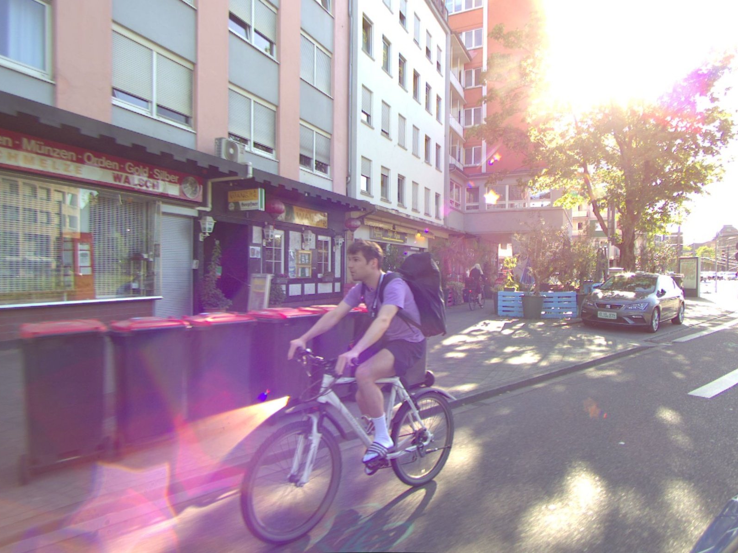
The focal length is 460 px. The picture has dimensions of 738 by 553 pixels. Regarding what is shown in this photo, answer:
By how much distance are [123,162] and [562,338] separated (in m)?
9.75

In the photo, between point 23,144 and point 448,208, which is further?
point 448,208

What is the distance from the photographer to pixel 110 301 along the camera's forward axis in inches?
370

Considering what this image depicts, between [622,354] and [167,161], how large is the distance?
9868 mm

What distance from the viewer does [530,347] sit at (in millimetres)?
8700

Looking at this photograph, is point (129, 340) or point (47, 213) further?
point (47, 213)

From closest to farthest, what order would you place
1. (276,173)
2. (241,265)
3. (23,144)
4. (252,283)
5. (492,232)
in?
(252,283) < (23,144) < (241,265) < (276,173) < (492,232)

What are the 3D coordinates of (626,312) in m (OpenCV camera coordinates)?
(6.37, 0.85, 11.20)

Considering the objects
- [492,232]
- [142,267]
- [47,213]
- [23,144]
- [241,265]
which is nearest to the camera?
[23,144]

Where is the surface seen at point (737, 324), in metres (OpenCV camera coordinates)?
(10.31, 1.29, 12.59)

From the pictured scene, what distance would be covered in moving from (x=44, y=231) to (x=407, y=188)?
17.5m

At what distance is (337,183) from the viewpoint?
17386 millimetres

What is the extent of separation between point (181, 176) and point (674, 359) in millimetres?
10651

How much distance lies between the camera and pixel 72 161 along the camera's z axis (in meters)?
8.58

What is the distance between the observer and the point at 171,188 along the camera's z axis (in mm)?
10537

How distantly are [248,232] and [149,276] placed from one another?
10.5 ft

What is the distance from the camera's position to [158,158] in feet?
32.1

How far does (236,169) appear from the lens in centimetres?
1076

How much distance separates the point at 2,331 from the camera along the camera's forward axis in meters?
7.81

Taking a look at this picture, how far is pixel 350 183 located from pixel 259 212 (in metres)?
5.51

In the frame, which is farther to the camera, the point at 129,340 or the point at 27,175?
the point at 27,175

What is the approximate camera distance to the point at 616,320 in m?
11.4

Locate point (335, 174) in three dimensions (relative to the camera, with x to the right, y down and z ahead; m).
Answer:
(-1.28, -3.69, 17.26)
